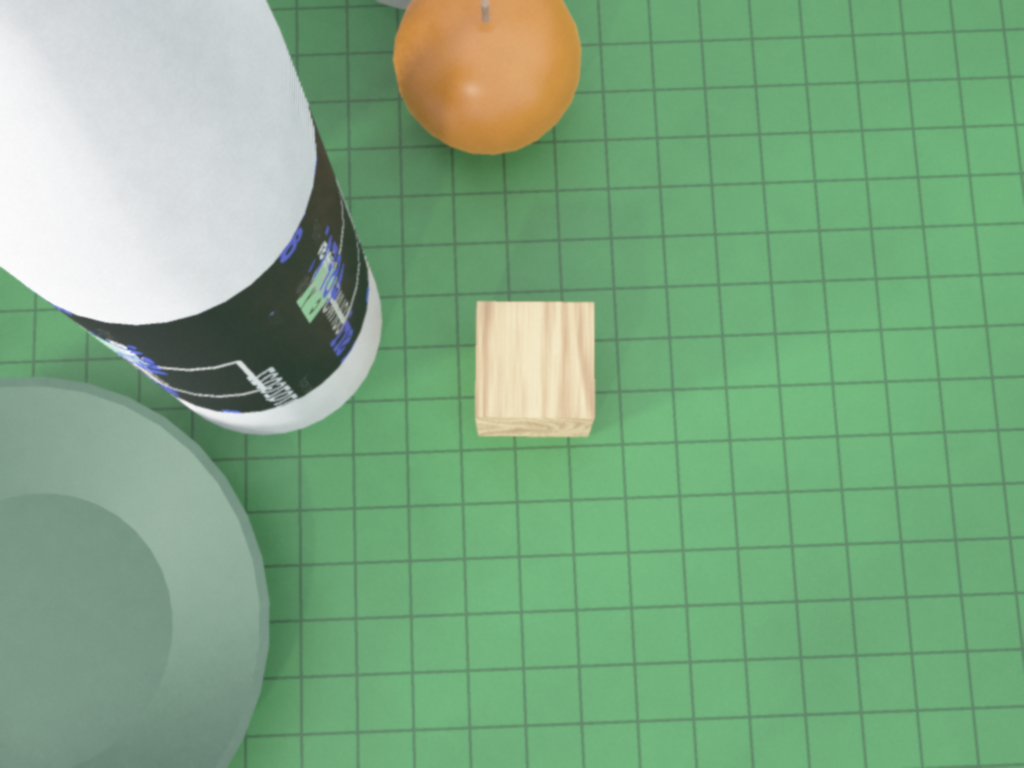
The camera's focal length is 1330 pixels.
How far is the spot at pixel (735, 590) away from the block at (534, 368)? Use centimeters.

Roughly 9.8 cm

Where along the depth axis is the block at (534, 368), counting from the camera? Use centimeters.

Roughly 40.4 cm

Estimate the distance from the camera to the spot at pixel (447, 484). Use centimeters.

Roughly 43.3 cm

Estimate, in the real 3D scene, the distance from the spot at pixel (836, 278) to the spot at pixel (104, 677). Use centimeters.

Roughly 27.0 cm

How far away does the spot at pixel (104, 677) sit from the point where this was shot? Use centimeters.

Roughly 41.7 cm

